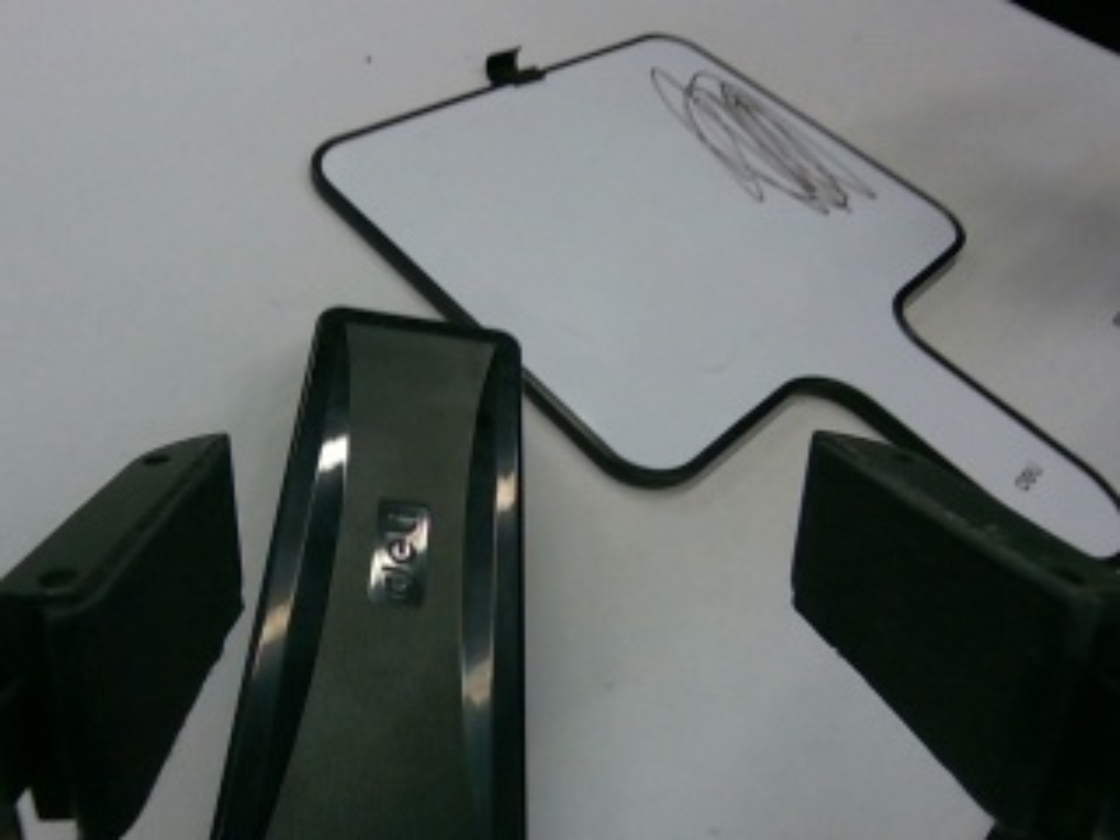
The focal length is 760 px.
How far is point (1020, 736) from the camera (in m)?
0.07
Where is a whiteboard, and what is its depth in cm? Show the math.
Position in the image: (614, 208)
Edges: (431, 109), (1101, 556)
Apparent size = sqrt((1101 - 431)**2 + (556 - 109)**2) = 805 px
Actual size ~ 25.3 cm
Distance from the camera = focal length * actual size / apparent size = 760 * 25.3 / 805 = 23.9 cm
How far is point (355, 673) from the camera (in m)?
0.13
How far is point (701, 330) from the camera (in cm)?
23.2
